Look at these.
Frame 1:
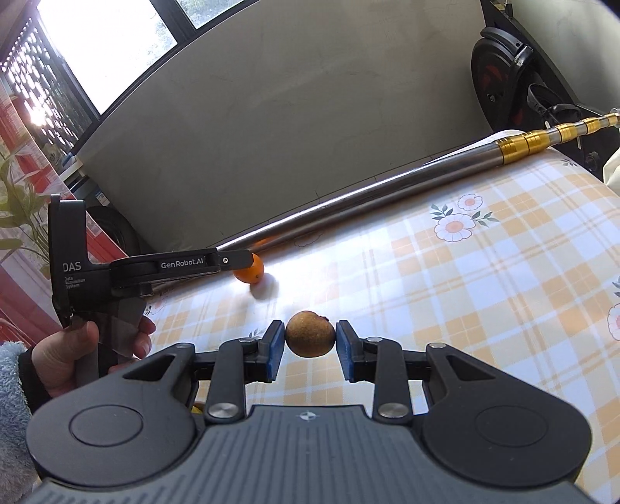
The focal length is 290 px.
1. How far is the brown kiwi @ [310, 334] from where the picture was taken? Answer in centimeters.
12.6 centimeters from the camera.
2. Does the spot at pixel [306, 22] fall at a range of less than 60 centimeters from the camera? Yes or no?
no
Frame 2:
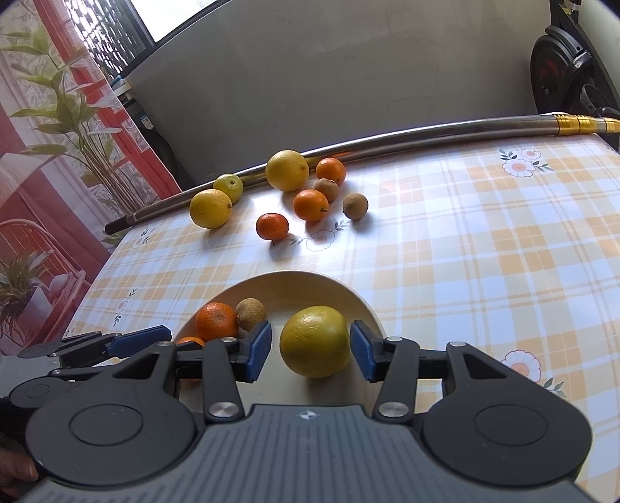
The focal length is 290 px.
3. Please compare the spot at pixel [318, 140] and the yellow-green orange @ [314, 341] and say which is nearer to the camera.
The yellow-green orange @ [314, 341] is nearer.
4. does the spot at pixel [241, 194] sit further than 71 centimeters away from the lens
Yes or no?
no
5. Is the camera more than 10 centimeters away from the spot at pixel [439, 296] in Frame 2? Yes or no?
yes
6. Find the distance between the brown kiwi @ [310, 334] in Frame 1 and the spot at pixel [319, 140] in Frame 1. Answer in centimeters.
It's about 124.3 centimeters.
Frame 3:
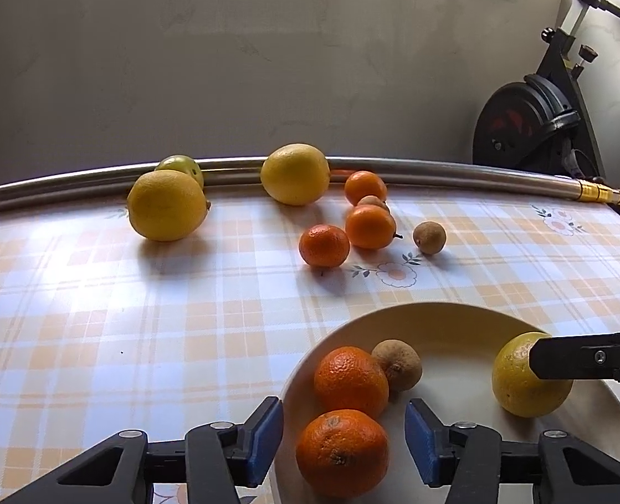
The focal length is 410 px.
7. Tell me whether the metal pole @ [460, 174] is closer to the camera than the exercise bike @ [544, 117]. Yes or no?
yes
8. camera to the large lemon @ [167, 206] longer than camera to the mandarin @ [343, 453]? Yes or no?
yes
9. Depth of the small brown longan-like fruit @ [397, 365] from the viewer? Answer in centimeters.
The camera is 20.2 centimeters from the small brown longan-like fruit @ [397, 365].
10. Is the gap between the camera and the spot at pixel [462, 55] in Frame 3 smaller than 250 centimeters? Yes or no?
yes
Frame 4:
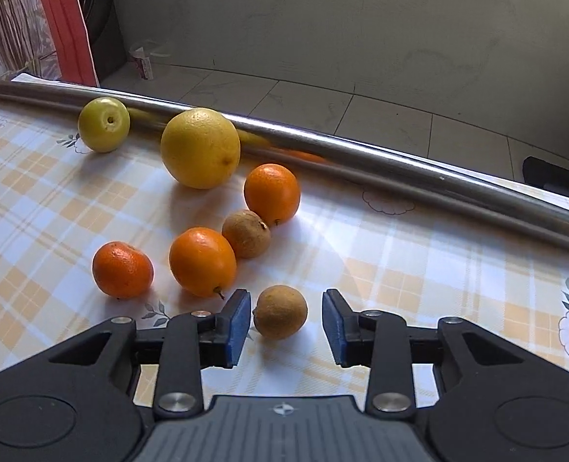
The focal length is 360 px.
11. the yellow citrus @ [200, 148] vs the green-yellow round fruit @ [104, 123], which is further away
The farther one is the green-yellow round fruit.
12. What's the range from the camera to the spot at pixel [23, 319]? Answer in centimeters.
Somewhere near 18.6 centimeters.
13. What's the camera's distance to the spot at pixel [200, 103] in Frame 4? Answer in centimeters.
About 124.0 centimeters.
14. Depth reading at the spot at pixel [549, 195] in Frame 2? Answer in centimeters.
Looks like 20.4 centimeters.
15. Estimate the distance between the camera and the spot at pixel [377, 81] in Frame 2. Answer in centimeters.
About 110.3 centimeters.
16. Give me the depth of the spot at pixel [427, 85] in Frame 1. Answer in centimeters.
Its depth is about 102.6 centimeters.
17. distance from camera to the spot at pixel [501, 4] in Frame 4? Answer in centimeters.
About 79.2 centimeters.
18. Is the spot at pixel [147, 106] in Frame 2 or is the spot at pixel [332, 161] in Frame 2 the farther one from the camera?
The spot at pixel [147, 106] in Frame 2 is the more distant one.
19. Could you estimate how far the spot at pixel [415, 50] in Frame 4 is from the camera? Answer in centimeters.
Depth: 103.4 centimeters.
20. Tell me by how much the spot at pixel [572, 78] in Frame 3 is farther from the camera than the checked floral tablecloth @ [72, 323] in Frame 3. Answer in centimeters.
Around 68.3 centimeters, I think.
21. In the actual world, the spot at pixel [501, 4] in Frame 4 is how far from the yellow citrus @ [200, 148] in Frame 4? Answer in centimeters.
Just about 109.9 centimeters.
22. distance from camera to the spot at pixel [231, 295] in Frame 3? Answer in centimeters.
Maybe 27.3 centimeters.
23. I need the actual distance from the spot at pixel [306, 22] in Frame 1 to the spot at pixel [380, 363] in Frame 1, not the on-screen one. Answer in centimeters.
Roughly 125.8 centimeters in a straight line.
